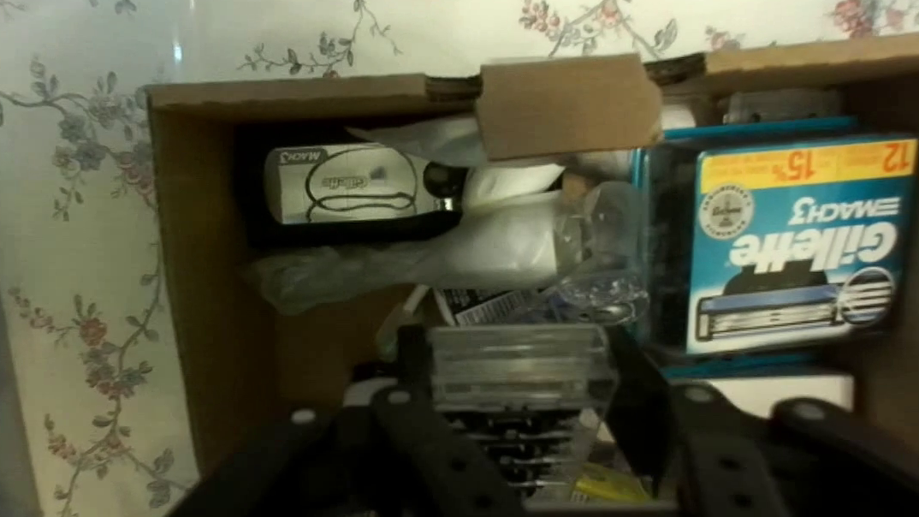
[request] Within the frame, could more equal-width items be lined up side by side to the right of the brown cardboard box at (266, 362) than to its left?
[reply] yes
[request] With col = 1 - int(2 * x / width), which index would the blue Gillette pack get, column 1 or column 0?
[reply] column 0
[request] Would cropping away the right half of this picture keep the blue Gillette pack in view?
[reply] no
